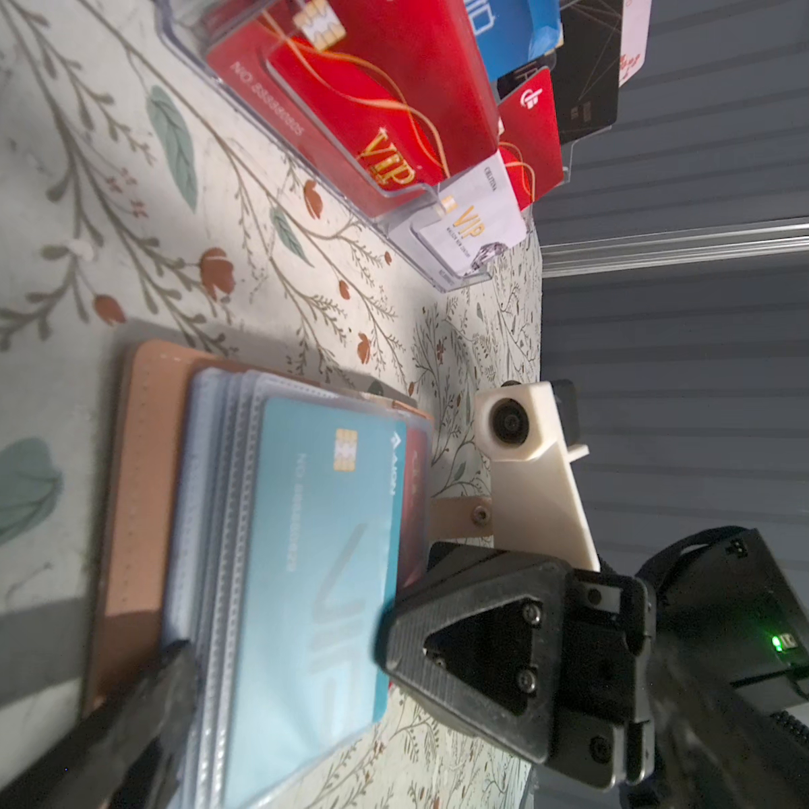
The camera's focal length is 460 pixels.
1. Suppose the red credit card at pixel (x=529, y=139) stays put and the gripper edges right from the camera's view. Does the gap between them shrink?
yes
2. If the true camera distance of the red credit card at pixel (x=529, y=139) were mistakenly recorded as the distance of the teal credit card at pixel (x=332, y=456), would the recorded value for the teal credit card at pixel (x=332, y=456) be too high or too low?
too high
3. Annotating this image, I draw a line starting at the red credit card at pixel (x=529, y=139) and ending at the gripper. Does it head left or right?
left
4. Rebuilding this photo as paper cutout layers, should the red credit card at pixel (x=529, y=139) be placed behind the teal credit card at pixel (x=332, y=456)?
yes
